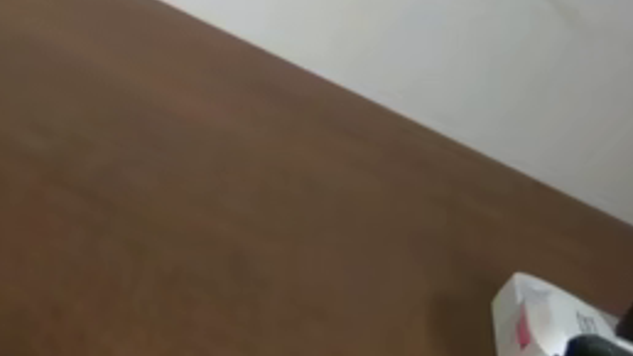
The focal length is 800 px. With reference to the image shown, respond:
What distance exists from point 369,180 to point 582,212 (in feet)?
0.658

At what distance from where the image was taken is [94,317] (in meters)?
0.335

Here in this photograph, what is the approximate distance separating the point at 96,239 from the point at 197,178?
0.303 feet

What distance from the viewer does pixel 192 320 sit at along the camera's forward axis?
1.192ft

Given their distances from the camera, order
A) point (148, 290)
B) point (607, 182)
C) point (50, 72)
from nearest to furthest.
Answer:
1. point (148, 290)
2. point (50, 72)
3. point (607, 182)

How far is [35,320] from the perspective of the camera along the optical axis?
1.047 ft

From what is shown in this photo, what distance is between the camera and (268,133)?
52.9 centimetres

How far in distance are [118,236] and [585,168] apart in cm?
40.9

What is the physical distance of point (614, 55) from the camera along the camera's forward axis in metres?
0.611

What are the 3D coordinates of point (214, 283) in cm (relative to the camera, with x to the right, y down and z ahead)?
(-5.0, 5.0, 39.0)

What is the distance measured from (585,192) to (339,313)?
1.064 feet

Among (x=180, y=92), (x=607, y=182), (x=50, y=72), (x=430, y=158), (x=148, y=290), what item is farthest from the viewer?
(x=607, y=182)

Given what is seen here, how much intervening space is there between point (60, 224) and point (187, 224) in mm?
70

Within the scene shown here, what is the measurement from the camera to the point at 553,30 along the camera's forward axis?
60.6 cm

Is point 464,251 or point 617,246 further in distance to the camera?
point 617,246

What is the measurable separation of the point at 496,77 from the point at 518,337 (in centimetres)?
27.0

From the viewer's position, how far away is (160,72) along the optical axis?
20.89 inches

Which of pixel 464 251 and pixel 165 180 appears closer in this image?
pixel 165 180

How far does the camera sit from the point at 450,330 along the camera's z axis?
1.478 feet

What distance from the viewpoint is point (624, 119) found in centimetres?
63.5

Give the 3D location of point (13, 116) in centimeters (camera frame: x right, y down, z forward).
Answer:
(-16.5, -3.2, 41.4)

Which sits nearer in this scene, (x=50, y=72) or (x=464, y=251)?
(x=50, y=72)

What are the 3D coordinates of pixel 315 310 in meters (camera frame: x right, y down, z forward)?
(-0.003, 0.064, 0.409)
